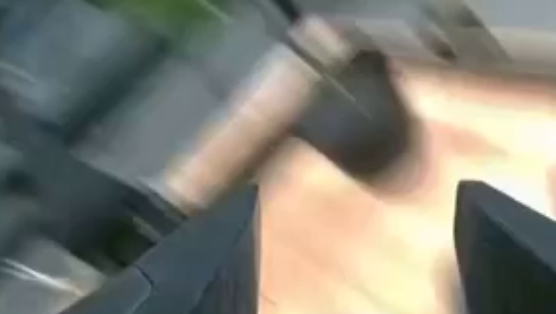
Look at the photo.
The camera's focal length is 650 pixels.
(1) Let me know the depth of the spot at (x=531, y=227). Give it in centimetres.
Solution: 8.5 cm
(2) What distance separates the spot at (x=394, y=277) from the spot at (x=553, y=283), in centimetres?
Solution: 47.3 cm
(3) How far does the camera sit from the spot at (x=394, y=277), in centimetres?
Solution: 53.4 cm
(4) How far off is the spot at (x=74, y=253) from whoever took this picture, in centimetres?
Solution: 68.9 cm
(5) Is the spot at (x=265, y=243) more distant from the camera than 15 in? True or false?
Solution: True
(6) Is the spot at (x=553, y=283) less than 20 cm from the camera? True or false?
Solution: True
